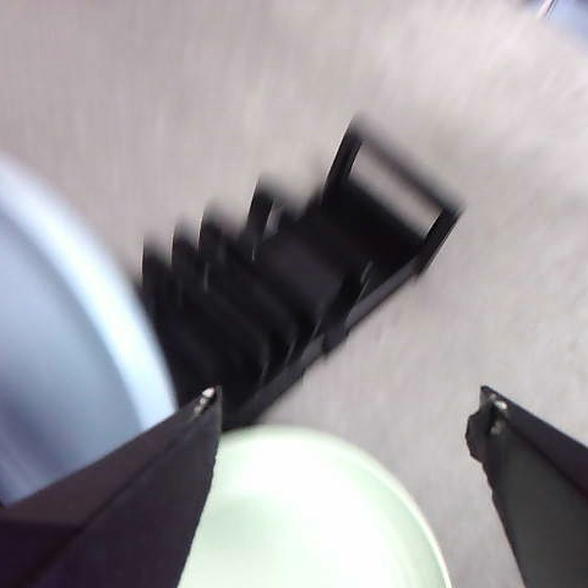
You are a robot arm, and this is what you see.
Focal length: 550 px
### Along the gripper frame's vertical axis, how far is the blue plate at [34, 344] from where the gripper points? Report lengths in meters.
down by 0.04 m

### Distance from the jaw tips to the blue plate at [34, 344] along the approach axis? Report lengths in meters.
0.13 m

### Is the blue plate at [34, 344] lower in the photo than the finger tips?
no

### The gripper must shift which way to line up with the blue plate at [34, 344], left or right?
left

